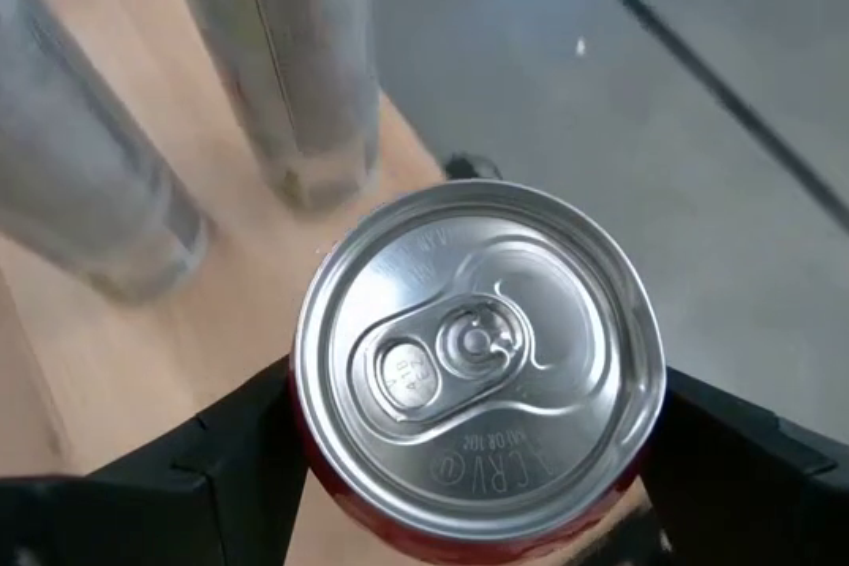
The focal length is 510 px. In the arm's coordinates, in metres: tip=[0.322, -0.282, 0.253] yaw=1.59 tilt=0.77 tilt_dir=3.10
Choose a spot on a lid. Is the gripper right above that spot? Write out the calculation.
Lid: at (479, 372)
Going straight down, the gripper lands at: (479, 371)
Gap right in the picture ≈ -0.004 m
Gap up in the picture ≈ -0.007 m
Picture right, in the arm's axes = (cos(yaw), sin(yaw)) = (cos(1.59), sin(1.59)) = (-0.019, 1.000)
Picture up, in the arm's axes = (-sin(yaw), cos(yaw)) = (-1.000, -0.019)
Move = gap right × picture right + gap up × picture up = -0.004 × (-0.019, 1.000) + (-0.007) × (-1.000, -0.019) = (0.007, -0.004) m
Goal = tip + move = (0.322, -0.282) + (0.007, -0.004) = (0.329, -0.286) m
Length of the move = √(0.007² + (-0.004)²) = 0.008 m
Lined up (within 0.02 m)? 0.008 < 0.02, so yes
